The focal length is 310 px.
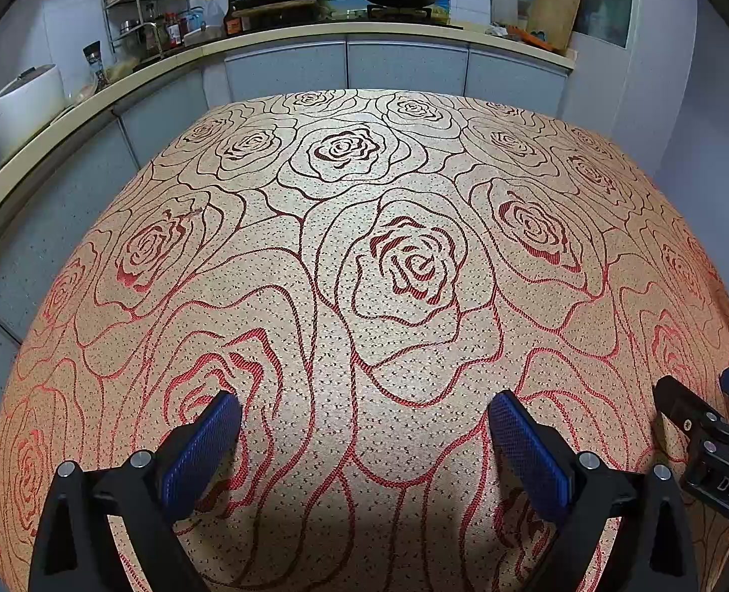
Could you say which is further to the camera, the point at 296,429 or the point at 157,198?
the point at 157,198

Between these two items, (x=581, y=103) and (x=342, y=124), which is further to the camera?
(x=581, y=103)

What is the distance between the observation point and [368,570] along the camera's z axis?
0.072 m

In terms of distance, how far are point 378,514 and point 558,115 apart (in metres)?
1.217

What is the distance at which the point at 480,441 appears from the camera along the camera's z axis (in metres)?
0.101

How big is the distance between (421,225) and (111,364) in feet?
0.626

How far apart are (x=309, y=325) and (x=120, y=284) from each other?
13.5cm

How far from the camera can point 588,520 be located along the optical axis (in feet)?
0.130

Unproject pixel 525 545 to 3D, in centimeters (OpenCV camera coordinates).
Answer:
(5.9, 8.9, 7.3)

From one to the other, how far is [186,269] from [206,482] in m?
0.123

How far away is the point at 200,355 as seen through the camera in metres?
0.124

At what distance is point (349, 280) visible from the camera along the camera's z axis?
15.0 centimetres

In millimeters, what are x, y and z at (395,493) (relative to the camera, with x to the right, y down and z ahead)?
(11, 68, 91)

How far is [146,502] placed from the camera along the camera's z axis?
1.80 inches

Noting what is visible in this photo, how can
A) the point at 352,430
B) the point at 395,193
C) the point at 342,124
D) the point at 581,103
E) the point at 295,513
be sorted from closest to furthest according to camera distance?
1. the point at 295,513
2. the point at 352,430
3. the point at 395,193
4. the point at 342,124
5. the point at 581,103

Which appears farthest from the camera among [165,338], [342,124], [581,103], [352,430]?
[581,103]

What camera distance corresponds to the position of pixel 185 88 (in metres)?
0.590

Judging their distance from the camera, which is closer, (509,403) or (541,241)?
(509,403)

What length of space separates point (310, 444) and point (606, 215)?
0.895 feet

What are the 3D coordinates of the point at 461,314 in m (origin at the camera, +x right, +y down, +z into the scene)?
(0.044, 0.008, 0.137)

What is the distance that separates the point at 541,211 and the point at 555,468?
7.27 inches

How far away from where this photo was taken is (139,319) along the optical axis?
0.136m

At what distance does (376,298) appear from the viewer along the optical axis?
14.3cm
